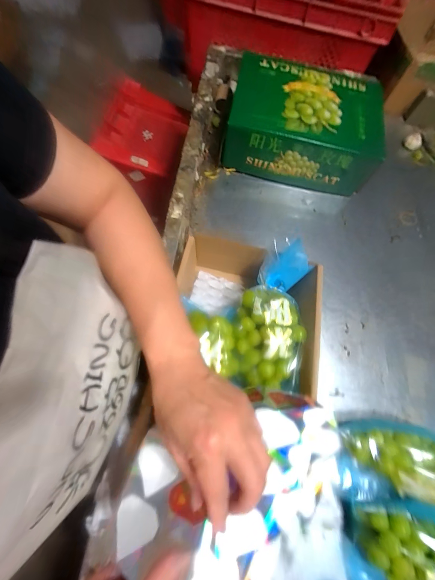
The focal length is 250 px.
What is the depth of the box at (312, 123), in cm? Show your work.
Opposite edges: (228, 115), (384, 147)
Actual size ≈ 41.1 cm
Size in the image = sqrt((384 - 228)^2 + (147 - 115)^2) = 159 px
Distance = focal length * actual size / size in the image = 250 * 41.1 / 159 = 64.6 cm
